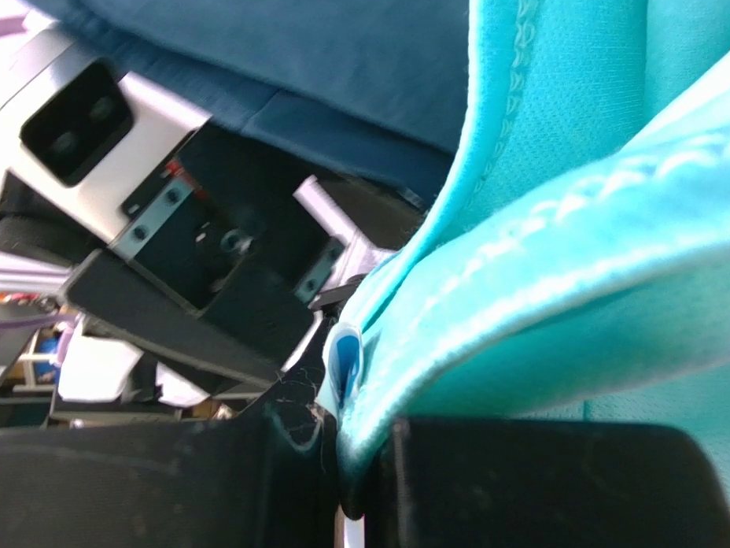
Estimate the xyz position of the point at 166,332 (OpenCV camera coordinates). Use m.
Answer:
(-0.072, 0.021, 0.183)

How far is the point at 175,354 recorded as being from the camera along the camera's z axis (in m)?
0.18

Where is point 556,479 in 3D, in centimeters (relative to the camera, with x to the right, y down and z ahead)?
(1.2, 1.3, 3.2)

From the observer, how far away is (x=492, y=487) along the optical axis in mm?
32

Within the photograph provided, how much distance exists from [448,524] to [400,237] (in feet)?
0.69

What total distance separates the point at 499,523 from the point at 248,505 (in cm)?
1.6

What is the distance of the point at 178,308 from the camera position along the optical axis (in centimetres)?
18.8

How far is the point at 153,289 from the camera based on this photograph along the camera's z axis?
18.7 centimetres

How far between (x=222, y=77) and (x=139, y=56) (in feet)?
0.09

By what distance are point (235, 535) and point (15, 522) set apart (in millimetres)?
13

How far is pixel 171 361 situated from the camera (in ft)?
0.64

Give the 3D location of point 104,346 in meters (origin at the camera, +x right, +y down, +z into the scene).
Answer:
(-0.215, 0.060, 0.414)

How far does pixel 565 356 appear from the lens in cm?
8.2

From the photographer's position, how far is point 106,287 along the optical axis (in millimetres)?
177

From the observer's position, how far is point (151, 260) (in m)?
0.19

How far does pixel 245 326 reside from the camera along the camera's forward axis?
0.647 feet

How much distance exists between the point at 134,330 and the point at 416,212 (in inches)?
4.59
